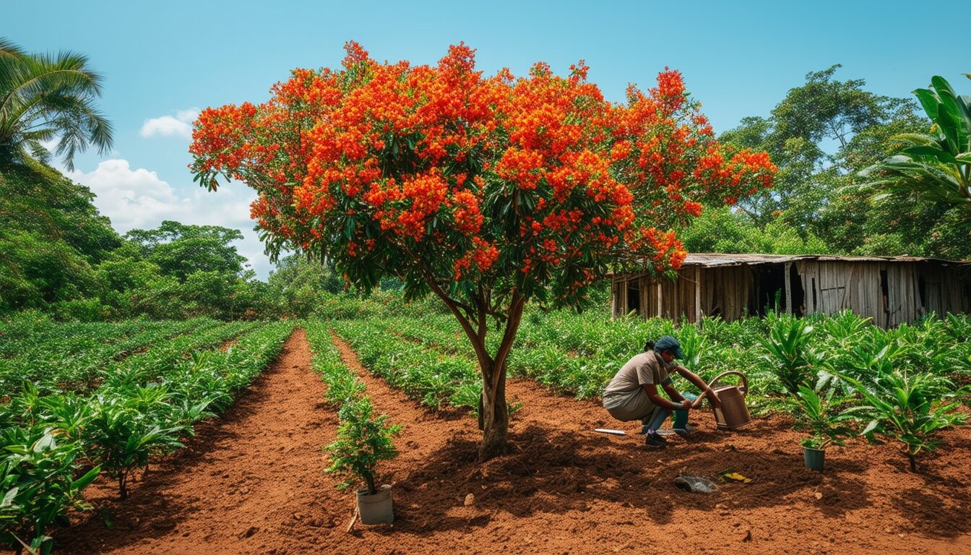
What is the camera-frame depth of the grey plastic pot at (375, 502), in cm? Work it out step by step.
Opposite edges: (383, 484), (383, 524)
Real size across the line of sight ~ 31.4 cm
Size in pixels = 524 - 484 = 40 px
Focal length ~ 520 px
Depth = focal length * real size / size in pixels = 520 * 31.4 / 40 = 408.2 cm
